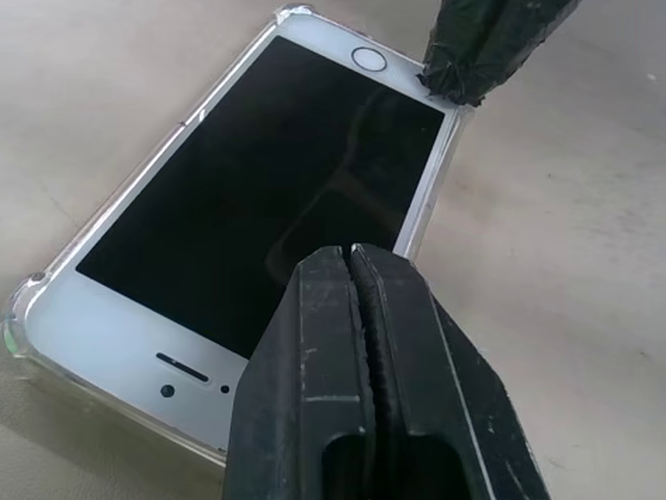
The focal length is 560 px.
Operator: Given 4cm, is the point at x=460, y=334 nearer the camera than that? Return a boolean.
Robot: False
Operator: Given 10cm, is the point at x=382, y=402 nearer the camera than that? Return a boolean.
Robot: True
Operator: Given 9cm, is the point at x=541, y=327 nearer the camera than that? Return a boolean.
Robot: False
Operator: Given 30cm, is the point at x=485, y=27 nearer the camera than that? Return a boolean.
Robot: True
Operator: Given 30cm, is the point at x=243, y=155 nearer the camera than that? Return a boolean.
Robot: True
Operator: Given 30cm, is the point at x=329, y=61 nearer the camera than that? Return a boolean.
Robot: True
